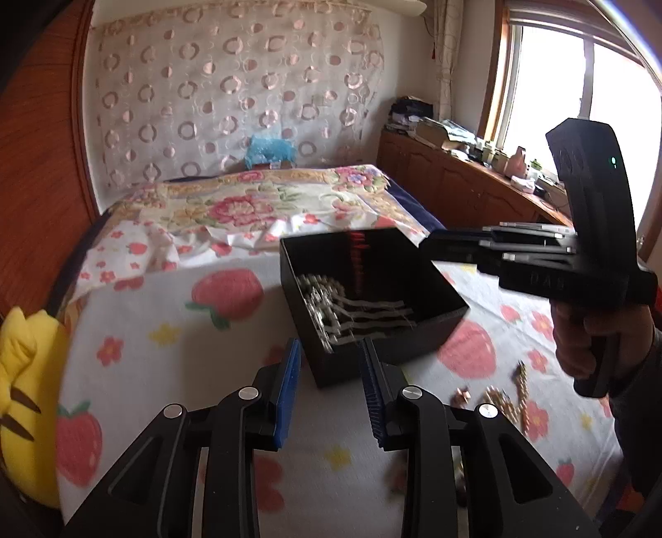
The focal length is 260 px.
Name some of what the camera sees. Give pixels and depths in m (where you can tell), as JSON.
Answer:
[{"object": "black open box", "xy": [418, 331], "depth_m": 0.170}, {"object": "wooden counter", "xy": [475, 186], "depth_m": 1.277}, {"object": "yellow plush toy", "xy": [25, 397]}]

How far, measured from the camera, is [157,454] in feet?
0.153

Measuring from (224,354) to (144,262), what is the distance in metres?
0.650

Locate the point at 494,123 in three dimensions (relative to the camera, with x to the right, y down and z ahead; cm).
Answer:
(127.5, -123.1, 139.5)

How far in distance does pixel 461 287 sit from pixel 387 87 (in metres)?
2.190

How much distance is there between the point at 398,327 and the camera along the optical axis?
9.09 inches

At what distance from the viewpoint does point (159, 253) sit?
643mm

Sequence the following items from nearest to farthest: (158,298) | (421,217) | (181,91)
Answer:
(158,298)
(421,217)
(181,91)

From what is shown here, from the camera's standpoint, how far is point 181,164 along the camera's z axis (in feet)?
5.071

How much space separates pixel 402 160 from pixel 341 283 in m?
1.942

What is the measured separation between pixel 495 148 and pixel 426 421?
2.058 meters

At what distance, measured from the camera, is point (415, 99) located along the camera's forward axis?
1648 millimetres

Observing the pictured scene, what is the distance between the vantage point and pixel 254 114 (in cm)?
155.0

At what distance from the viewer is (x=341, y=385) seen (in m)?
0.188

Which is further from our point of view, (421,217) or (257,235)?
(421,217)

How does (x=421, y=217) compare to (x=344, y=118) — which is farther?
(x=344, y=118)

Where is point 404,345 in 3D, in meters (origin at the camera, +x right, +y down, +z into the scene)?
(0.053, 0.046, 0.176)

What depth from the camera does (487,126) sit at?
4.591ft
